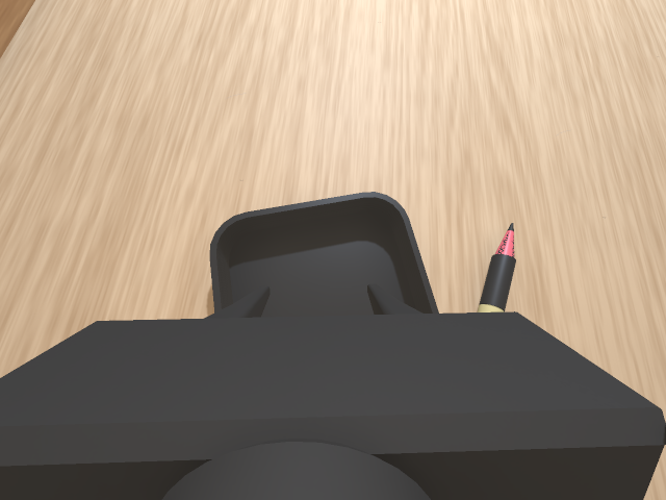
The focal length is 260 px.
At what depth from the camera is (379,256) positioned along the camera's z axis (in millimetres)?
229

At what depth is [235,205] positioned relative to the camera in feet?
0.782

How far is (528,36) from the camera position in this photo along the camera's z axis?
1.067ft

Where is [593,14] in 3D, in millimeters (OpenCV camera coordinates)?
(348, -315, 345)

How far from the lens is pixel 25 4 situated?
28.6 centimetres

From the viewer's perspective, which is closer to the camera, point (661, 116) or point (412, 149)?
point (412, 149)

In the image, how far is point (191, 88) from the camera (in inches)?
10.74

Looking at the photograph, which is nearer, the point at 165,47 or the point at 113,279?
the point at 113,279

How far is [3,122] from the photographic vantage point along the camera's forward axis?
249 millimetres

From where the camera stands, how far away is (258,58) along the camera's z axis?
29.0 cm

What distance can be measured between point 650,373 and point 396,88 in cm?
35.3

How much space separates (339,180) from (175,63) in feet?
0.740

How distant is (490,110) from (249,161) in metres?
0.268

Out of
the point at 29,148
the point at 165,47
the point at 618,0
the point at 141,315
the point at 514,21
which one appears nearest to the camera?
the point at 141,315

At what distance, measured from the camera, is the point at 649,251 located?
250 millimetres

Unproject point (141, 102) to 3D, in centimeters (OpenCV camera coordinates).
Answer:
(-19.6, -15.0, 26.4)

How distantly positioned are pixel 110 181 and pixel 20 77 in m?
0.164

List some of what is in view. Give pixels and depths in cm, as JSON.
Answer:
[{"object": "tray", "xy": [321, 257], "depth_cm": 22.6}, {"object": "marker", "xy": [498, 276], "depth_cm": 21.6}]
